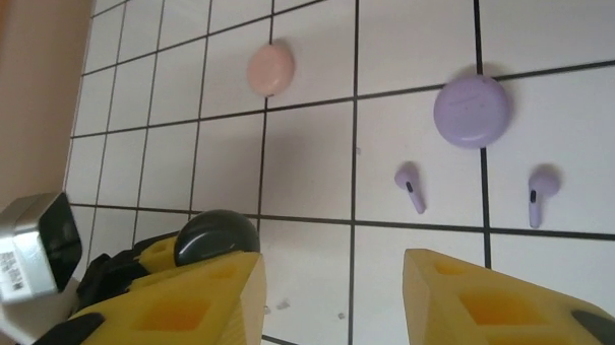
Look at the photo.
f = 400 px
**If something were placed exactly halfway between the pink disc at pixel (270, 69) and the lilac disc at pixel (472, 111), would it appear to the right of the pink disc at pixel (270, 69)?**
Yes.

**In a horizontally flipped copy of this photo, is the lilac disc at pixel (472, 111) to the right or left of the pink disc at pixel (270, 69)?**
Left.

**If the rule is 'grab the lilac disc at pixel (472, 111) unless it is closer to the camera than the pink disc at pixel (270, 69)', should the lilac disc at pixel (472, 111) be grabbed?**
No.

